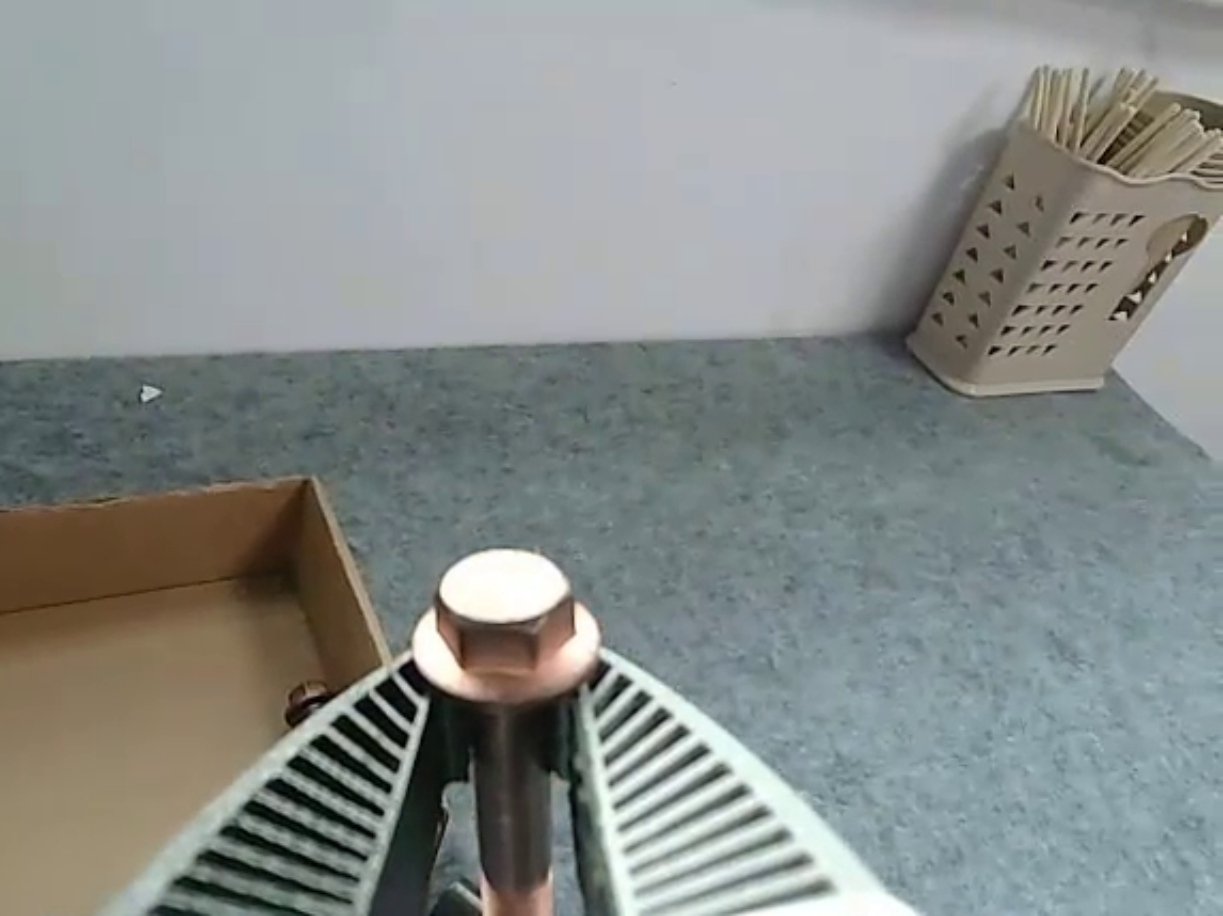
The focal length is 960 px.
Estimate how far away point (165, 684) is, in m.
0.353
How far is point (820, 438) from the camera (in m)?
0.568
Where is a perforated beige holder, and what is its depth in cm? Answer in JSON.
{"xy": [1074, 246], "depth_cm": 57.6}
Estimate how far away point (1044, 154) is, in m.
0.560
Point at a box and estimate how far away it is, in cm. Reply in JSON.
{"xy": [77, 667], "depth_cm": 35.0}
